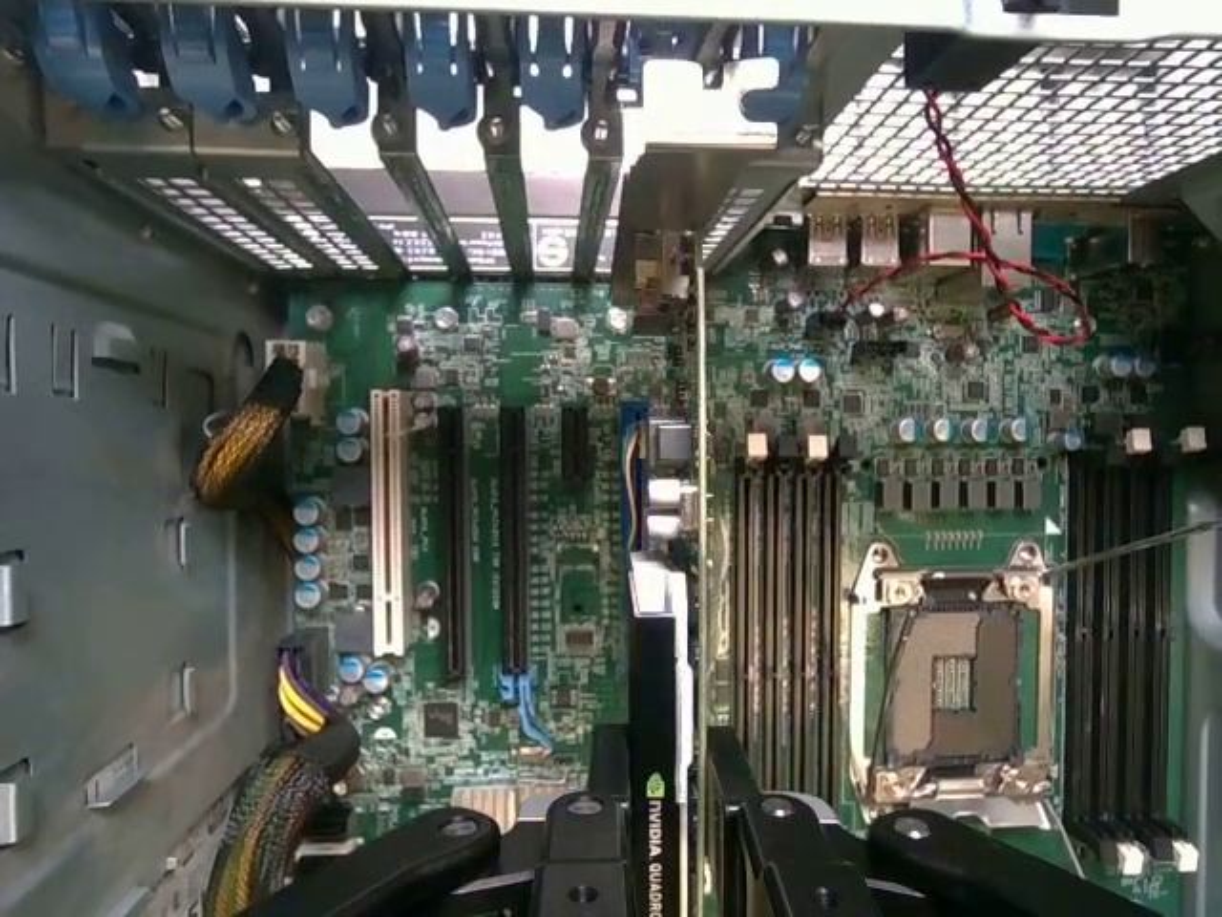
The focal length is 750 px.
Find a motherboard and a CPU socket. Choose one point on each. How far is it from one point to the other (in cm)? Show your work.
Motherboard: pixel (554, 575), depth ≈ 26.0 cm
CPU socket: pixel (953, 667), depth ≈ 27.0 cm
Difference across the image ≈ 14.8 cm
Depth difference = 27.0 - 26.0 = 1.0 cm
Straight-line distance = √(difference across the image² + depth difference²) = √(14.8² + 1.0²) = 14.8 cm
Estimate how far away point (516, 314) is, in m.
0.26
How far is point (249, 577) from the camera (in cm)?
23.3
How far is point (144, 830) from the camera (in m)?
0.17
